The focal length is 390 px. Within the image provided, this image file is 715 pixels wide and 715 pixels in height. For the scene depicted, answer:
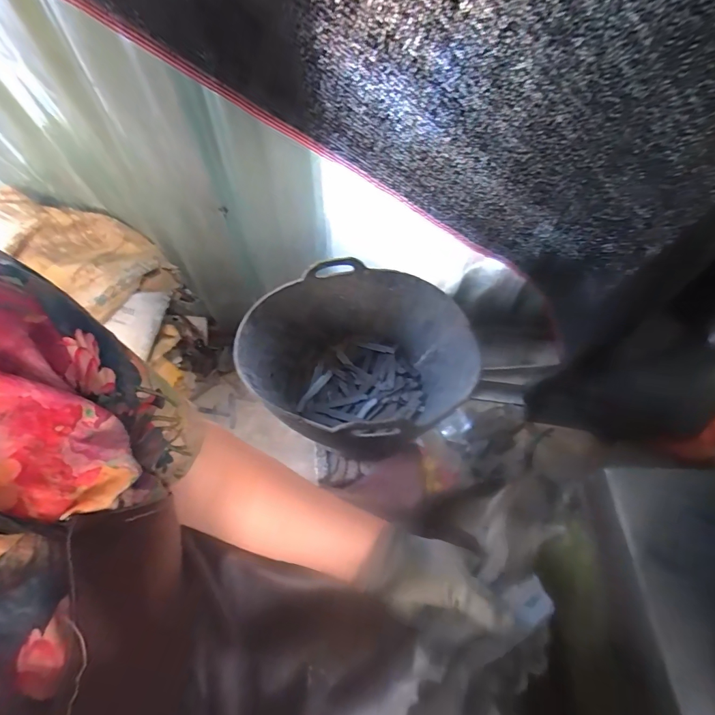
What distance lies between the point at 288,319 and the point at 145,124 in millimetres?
474

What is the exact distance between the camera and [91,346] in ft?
0.769

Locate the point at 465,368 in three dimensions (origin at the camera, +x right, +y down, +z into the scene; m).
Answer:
(0.198, 0.021, 0.713)

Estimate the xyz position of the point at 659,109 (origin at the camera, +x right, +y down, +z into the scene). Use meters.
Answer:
(0.588, -0.483, 0.757)

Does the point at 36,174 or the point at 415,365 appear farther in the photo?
the point at 36,174

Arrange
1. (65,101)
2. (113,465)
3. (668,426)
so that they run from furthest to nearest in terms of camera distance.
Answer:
(668,426), (65,101), (113,465)

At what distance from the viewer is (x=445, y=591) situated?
1.140ft

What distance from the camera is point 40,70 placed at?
0.718 meters

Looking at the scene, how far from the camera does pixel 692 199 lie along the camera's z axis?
2.860 feet

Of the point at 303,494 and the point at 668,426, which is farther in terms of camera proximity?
the point at 668,426

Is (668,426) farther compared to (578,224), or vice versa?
(668,426)

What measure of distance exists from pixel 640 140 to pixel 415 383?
684 millimetres

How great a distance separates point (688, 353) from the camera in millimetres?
1258

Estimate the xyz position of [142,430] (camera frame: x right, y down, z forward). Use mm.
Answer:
(-149, 51, 269)

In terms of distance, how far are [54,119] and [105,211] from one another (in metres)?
0.289

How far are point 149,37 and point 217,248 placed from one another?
580 mm

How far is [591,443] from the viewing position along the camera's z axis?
3.986 ft

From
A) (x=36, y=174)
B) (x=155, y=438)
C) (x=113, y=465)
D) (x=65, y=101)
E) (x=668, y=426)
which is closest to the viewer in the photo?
(x=113, y=465)

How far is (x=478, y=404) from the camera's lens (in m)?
1.294

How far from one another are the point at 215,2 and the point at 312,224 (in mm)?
483

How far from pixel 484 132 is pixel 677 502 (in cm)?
64.7

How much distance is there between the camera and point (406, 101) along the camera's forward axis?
640 mm

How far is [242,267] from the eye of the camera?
1.093 meters
